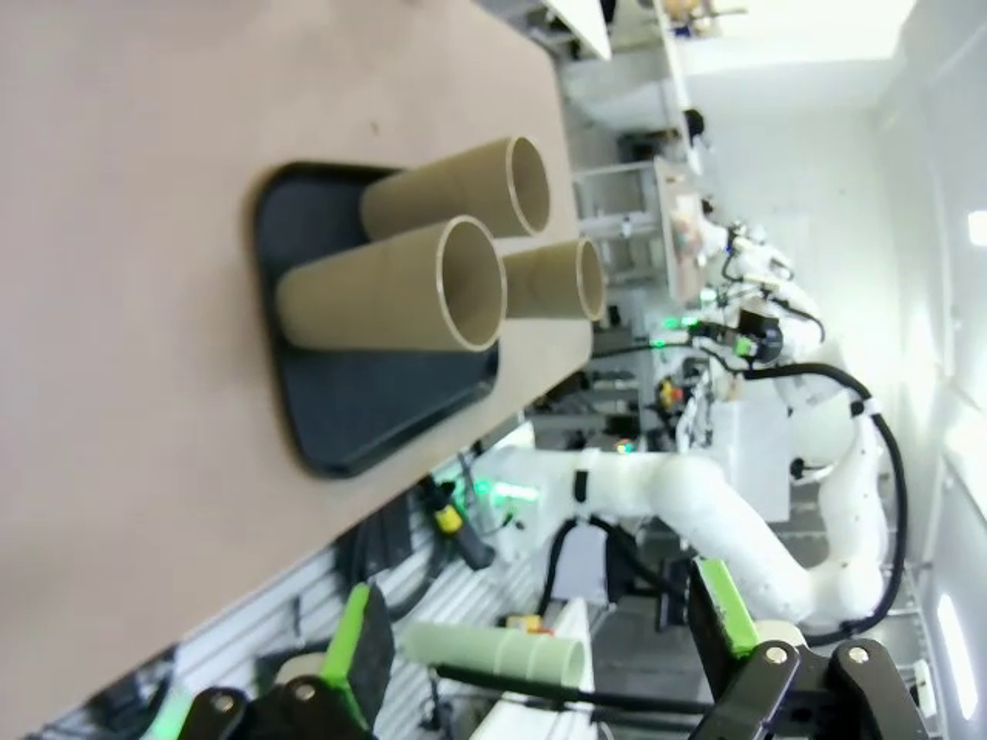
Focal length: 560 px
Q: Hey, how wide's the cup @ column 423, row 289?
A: 2.9 in
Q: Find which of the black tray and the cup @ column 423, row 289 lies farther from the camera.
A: the black tray
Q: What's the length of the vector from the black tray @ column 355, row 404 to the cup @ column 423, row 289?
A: 7.7 in
